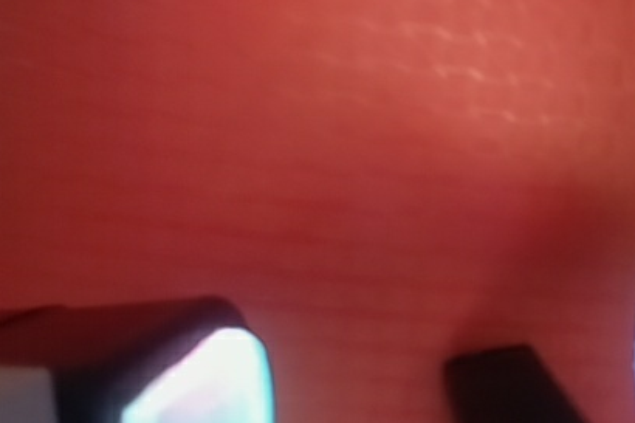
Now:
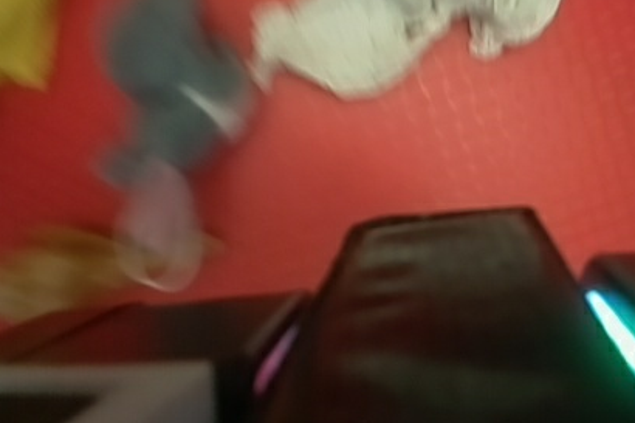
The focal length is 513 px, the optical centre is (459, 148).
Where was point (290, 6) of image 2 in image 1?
out of view
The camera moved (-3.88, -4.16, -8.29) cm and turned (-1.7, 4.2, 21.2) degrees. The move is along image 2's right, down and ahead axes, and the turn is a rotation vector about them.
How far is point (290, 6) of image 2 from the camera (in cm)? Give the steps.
Match in image 1: out of view, so can't triangulate
Depth: about 18.2 cm
